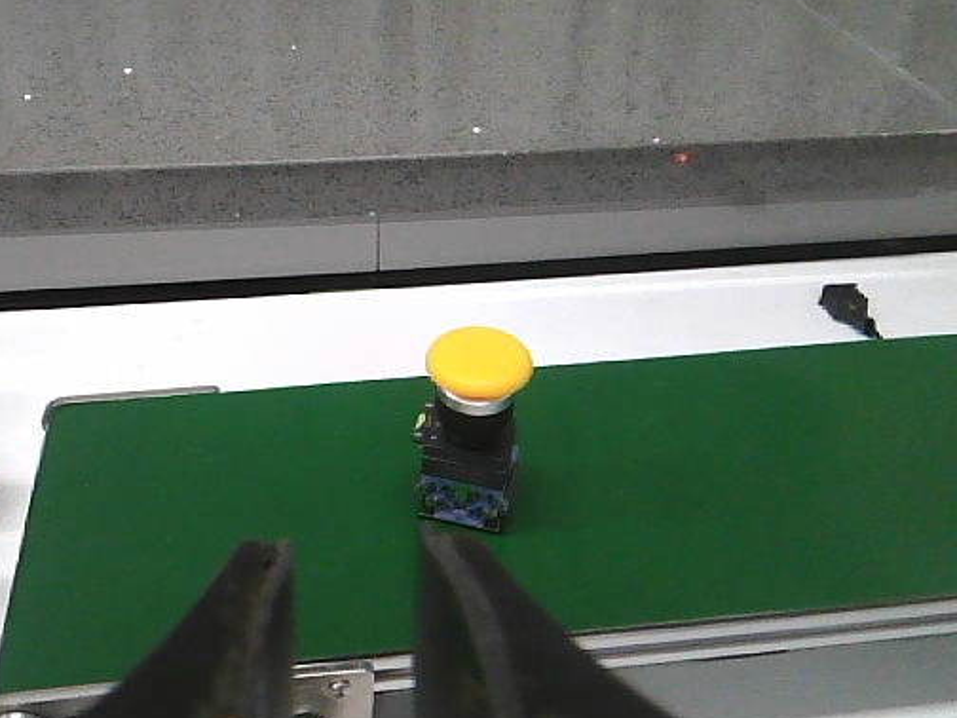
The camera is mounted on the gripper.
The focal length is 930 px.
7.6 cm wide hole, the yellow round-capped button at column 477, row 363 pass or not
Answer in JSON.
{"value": true}

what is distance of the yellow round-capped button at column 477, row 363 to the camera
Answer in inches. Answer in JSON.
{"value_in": 13.0}

